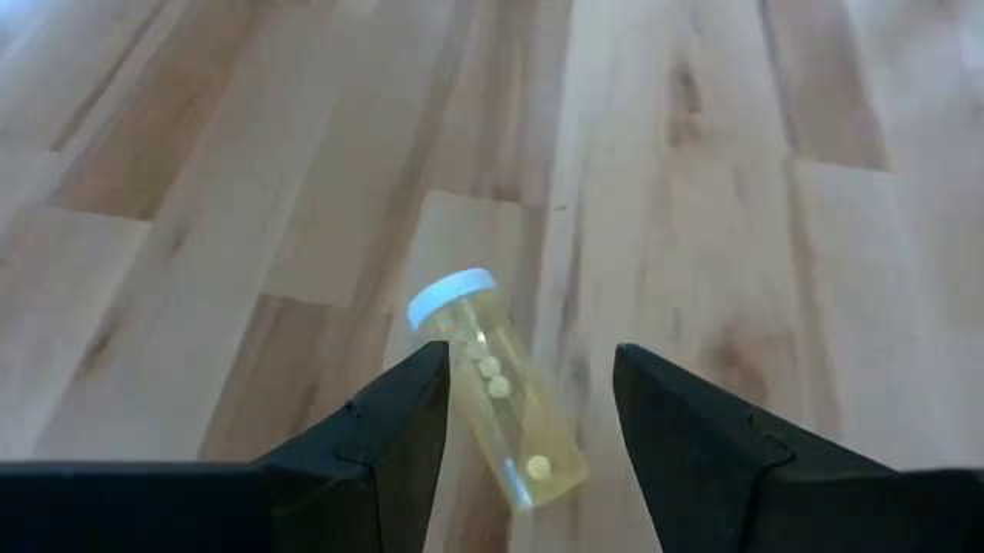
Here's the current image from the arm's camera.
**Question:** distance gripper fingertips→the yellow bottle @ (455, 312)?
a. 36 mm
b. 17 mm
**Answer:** a.

